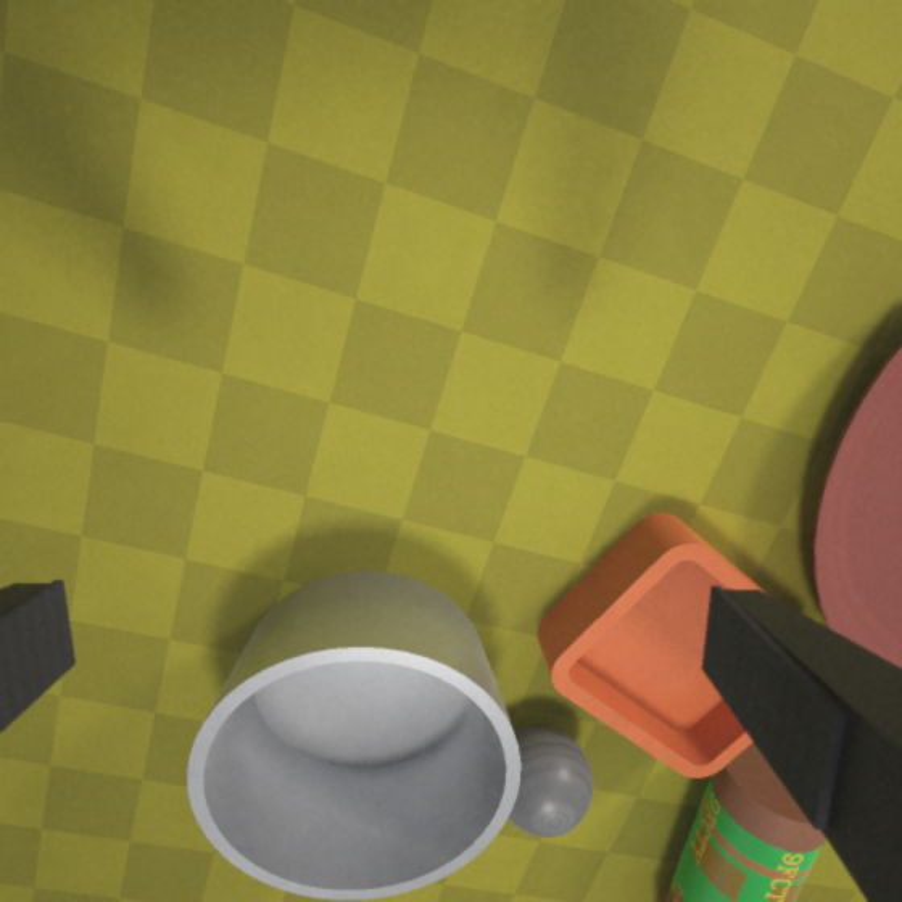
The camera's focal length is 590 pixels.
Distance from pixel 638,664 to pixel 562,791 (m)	0.057
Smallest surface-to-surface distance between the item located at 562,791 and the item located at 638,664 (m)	0.018
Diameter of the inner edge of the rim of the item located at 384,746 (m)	0.097
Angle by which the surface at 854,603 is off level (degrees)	18
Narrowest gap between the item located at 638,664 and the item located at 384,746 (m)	0.020
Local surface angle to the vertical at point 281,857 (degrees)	5
